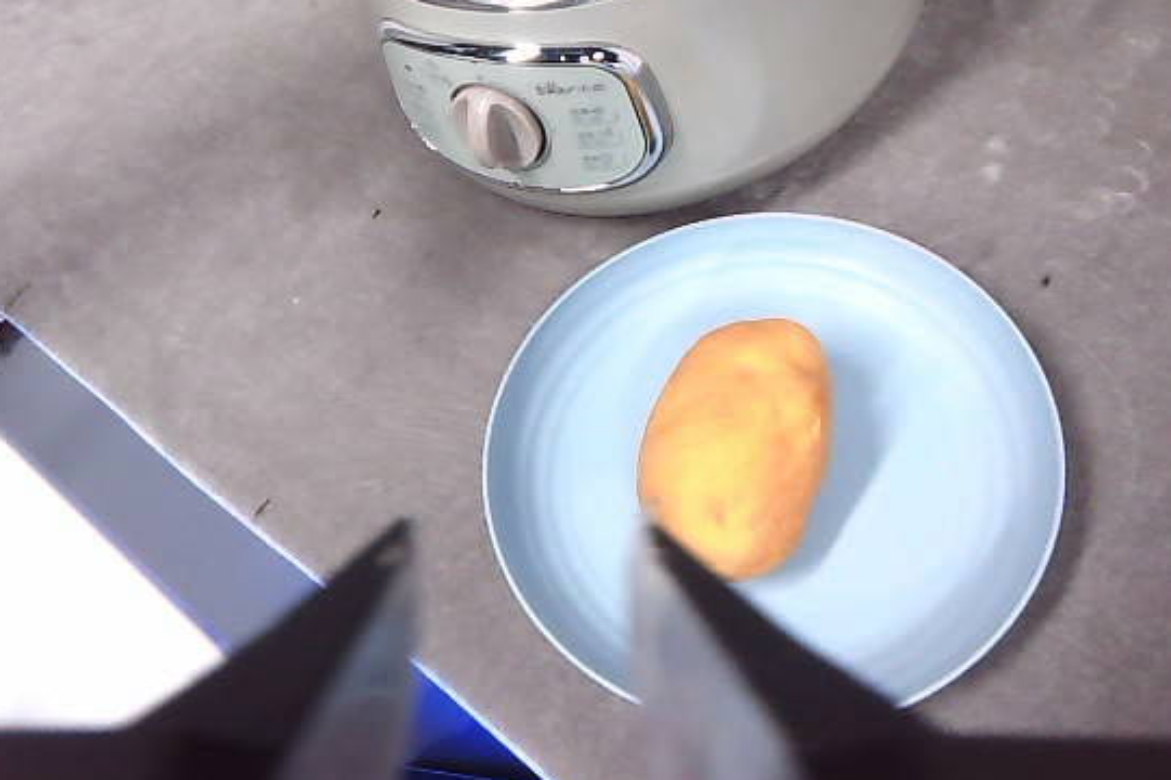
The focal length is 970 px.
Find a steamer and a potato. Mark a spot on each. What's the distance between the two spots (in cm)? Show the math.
Steamer: pixel (769, 79), depth ≈ 36.3 cm
Potato: pixel (737, 447), depth ≈ 31.4 cm
Offset in the image plane ≈ 13.4 cm
Depth offset = 36.3 - 31.4 = 4.9 cm
Total distance = sqrt(offset in the image plane^2 + depth offset^2) = sqrt(13.4^2 + 4.9^2) = 14.3 cm
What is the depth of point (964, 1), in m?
0.450
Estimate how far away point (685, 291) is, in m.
0.405
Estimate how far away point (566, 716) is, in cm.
34.6
